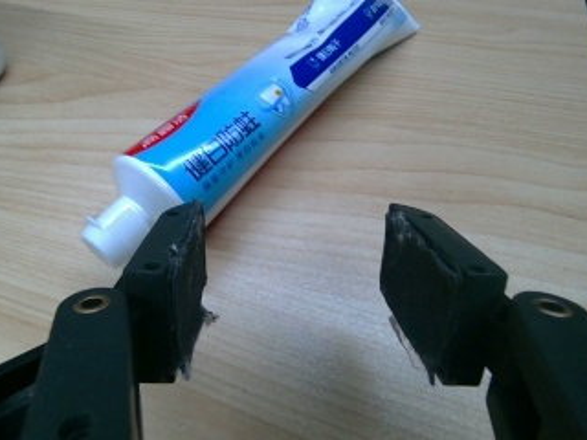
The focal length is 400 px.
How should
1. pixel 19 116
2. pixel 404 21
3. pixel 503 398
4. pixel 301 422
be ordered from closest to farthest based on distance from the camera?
pixel 503 398, pixel 301 422, pixel 19 116, pixel 404 21

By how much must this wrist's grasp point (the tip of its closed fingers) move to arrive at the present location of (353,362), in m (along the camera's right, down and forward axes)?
(0.019, 0.038, 0.013)

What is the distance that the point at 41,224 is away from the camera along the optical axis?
0.15 m

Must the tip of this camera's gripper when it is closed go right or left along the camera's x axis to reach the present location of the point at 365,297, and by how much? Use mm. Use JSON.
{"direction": "right", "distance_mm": 25}

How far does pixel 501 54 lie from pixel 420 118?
7.0 centimetres

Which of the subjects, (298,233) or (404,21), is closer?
(298,233)

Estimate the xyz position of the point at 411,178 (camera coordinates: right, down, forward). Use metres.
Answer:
(0.048, -0.017, 0.167)

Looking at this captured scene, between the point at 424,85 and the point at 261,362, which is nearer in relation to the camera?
the point at 261,362

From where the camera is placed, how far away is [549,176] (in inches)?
6.69

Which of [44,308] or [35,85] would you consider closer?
[44,308]

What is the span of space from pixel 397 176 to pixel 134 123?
0.12 metres

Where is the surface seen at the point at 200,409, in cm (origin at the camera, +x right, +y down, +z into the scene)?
(-2.8, 5.6, 11.6)

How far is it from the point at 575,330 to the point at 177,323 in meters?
0.07

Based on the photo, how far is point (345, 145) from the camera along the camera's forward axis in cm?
17.7

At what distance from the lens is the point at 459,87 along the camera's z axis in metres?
0.20

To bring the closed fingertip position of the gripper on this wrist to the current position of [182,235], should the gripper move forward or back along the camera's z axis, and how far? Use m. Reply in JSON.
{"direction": "back", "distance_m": 0.029}

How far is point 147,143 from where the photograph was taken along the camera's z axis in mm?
124

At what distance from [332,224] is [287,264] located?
0.97 inches

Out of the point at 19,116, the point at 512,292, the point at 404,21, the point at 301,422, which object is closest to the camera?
the point at 301,422

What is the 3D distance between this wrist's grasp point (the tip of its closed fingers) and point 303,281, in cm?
3.1

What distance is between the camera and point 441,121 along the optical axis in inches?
7.33

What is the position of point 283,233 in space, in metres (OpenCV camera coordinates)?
(-0.004, 0.005, 0.150)

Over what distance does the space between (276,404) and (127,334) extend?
73 millimetres

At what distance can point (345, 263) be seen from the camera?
14.5 centimetres

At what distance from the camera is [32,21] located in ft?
0.75

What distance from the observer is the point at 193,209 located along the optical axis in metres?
0.10

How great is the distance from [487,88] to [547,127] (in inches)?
1.29
